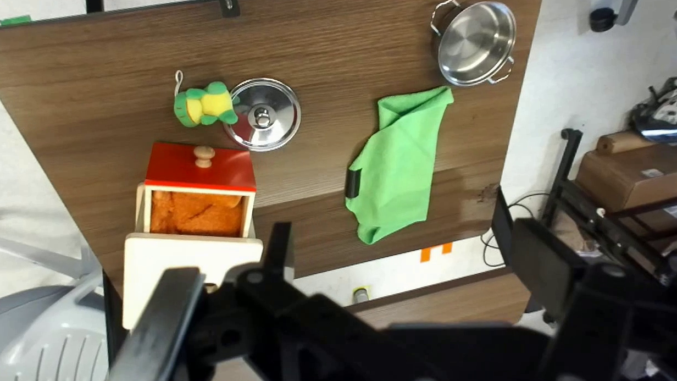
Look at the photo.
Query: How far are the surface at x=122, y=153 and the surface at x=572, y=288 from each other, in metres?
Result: approx 0.49 m
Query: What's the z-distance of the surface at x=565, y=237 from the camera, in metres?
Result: Estimated at 1.53 m.
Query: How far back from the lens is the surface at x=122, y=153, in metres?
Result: Its depth is about 0.48 m.
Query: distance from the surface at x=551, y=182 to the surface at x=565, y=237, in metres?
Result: The distance is about 0.21 m.
